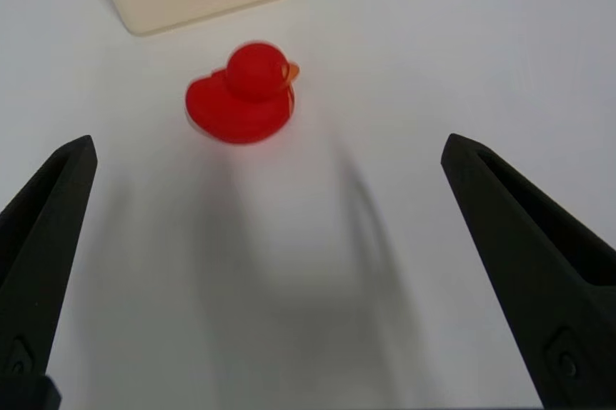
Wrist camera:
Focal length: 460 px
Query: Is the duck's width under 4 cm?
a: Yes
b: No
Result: b
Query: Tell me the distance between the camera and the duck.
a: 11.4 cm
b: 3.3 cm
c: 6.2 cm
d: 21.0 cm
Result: d
